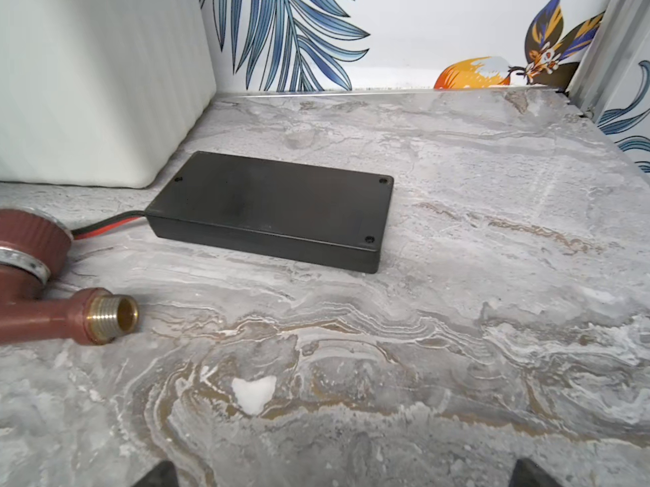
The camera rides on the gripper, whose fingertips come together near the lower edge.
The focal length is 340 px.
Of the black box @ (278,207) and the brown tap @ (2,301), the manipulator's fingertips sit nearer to the black box.
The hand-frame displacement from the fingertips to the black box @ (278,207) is 4.4 cm to the left, 3.7 cm up and 14.2 cm forward.
